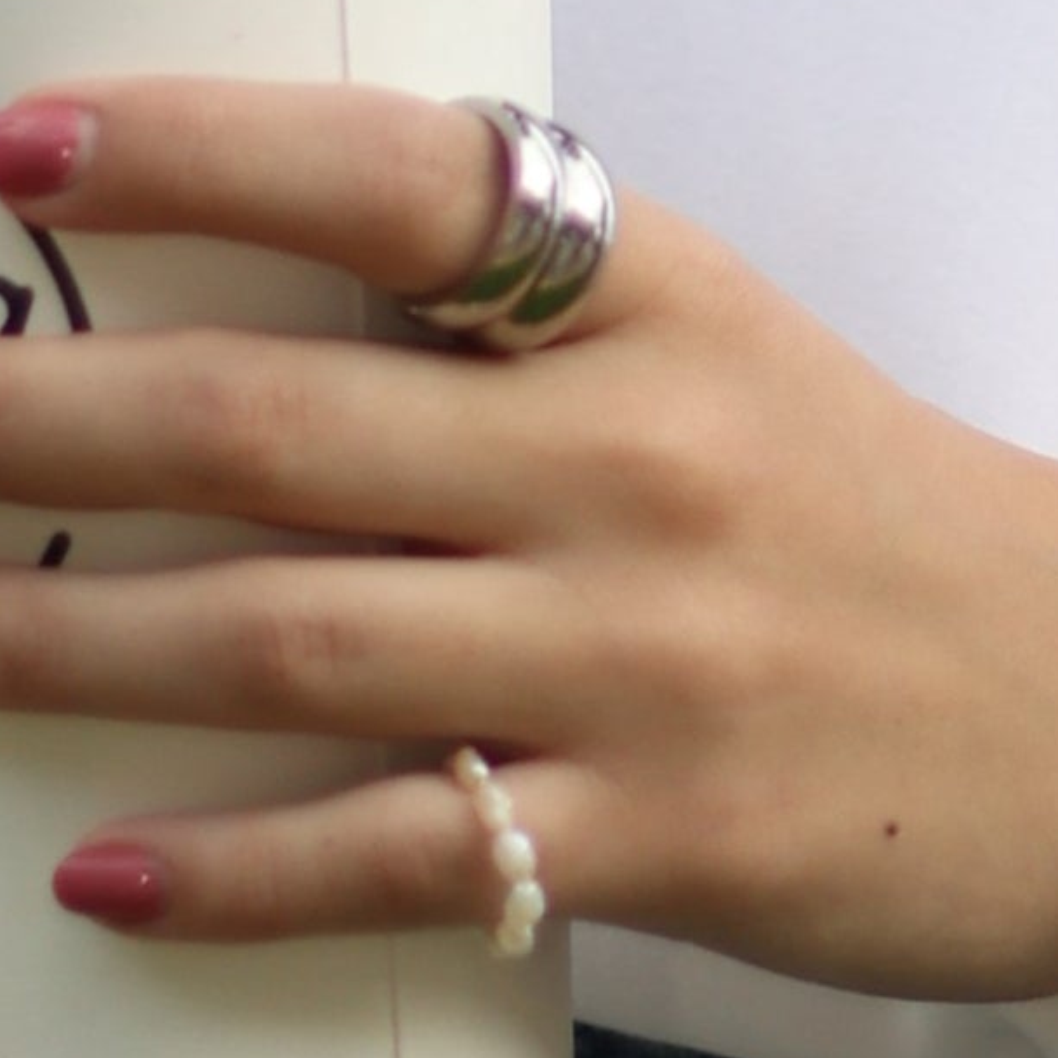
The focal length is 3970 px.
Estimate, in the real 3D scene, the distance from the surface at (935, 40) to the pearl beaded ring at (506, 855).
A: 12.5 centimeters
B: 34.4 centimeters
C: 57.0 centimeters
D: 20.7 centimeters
A
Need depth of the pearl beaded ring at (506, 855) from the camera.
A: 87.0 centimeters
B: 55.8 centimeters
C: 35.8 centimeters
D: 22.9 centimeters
C
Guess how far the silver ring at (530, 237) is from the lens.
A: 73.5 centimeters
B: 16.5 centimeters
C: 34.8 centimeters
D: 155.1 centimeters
C
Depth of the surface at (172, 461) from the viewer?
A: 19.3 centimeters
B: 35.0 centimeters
B
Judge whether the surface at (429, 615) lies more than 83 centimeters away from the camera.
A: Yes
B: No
B
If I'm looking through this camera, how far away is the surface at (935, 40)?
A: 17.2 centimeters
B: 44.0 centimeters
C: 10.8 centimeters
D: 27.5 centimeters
B
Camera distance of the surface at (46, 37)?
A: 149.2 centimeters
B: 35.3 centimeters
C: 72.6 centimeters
B
